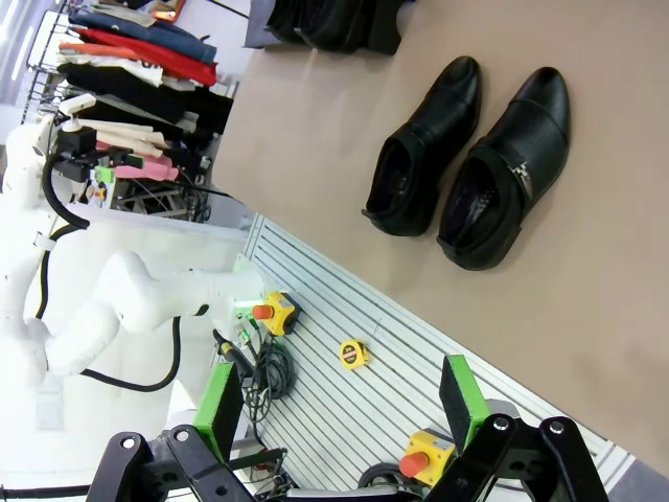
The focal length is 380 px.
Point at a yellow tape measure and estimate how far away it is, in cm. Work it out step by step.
Pixel: (354, 355)
Endpoints: (348, 340), (358, 367)
Apparent span = √((358 - 348)² + (367 - 340)²) = 29 px
Real span ≈ 5.8 cm
Distance from the camera = focal length · real span / apparent span = 380 · 5.8 / 29 = 76.0 cm
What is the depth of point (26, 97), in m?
2.194
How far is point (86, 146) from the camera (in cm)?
55.4
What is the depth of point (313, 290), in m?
0.882
